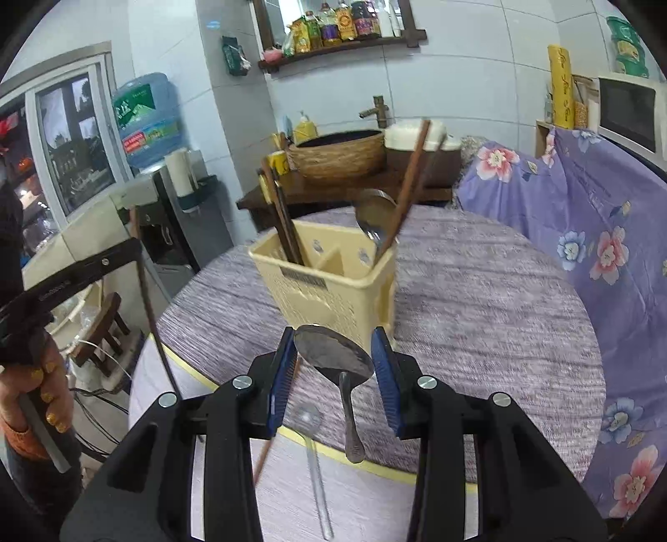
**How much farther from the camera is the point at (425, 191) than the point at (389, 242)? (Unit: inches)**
19.5

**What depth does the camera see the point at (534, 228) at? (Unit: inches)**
22.6

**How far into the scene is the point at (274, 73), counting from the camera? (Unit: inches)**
38.1

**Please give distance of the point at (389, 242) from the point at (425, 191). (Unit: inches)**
23.0

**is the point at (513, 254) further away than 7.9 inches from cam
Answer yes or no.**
yes

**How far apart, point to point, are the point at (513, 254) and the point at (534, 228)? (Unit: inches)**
13.0

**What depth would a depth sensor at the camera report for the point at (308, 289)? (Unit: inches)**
9.3

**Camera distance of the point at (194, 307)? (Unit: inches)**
17.9

